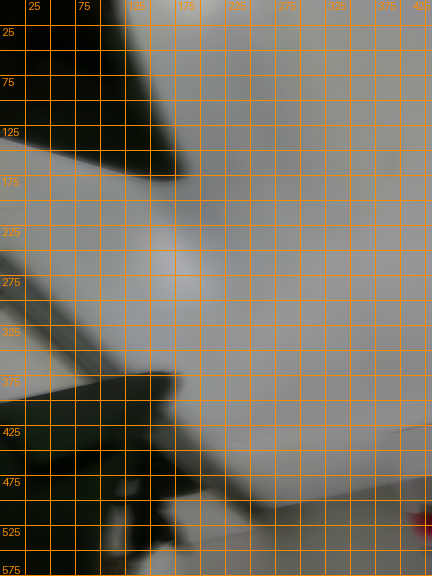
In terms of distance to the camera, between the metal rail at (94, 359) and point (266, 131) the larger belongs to the metal rail at (94, 359).
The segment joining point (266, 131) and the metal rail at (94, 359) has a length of 0.356 metres.
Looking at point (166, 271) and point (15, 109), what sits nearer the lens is point (15, 109).
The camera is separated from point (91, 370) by 0.493 metres.
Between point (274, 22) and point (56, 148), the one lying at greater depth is point (274, 22).
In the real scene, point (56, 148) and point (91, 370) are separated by 0.424 metres, point to point.
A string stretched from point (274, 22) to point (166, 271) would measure 0.240 metres.
